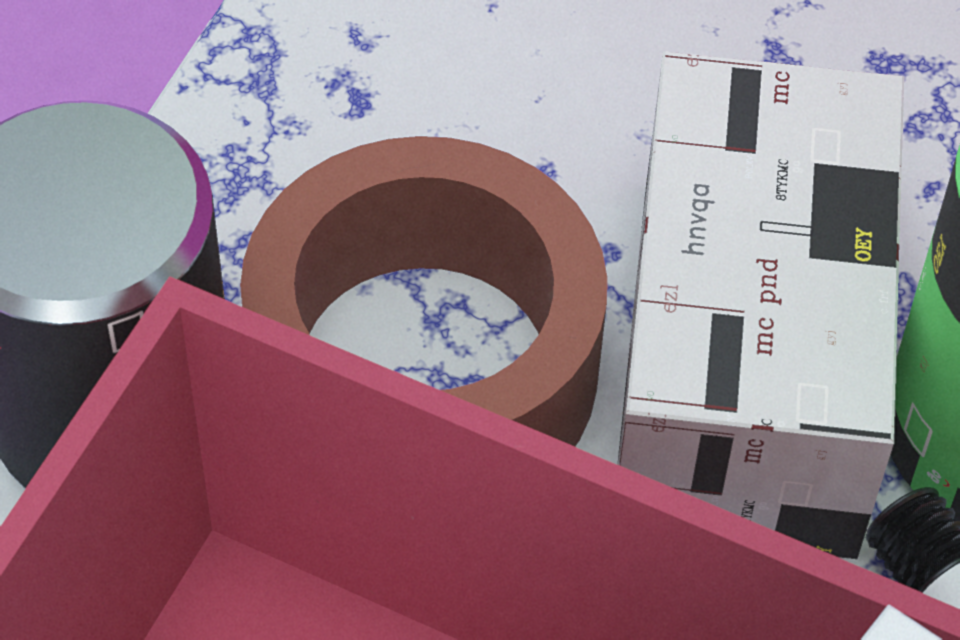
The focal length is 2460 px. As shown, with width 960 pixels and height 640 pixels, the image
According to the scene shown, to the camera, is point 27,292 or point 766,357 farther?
point 766,357

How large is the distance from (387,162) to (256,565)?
127 millimetres

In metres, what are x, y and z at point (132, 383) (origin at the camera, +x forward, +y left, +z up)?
(0.616, 0.087, -0.016)

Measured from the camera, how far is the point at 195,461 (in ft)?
2.248

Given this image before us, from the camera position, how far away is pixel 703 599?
621 millimetres

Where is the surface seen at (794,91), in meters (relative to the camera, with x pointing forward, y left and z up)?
(0.737, -0.094, 0.068)

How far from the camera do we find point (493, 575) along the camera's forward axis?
66.4 centimetres

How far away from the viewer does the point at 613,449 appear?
0.746 meters

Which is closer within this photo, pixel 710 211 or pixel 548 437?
pixel 548 437

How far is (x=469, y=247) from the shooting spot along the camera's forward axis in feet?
2.516

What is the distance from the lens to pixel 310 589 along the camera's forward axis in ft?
2.341

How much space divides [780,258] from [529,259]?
84mm

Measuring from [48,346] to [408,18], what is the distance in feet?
0.775

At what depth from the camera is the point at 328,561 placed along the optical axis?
27.73 inches

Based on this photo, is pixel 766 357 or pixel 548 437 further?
pixel 766 357

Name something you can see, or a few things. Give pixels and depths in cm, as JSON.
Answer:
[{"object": "box", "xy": [769, 294], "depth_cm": 69.6}]

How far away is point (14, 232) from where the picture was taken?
0.651m

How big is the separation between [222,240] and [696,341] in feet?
0.579
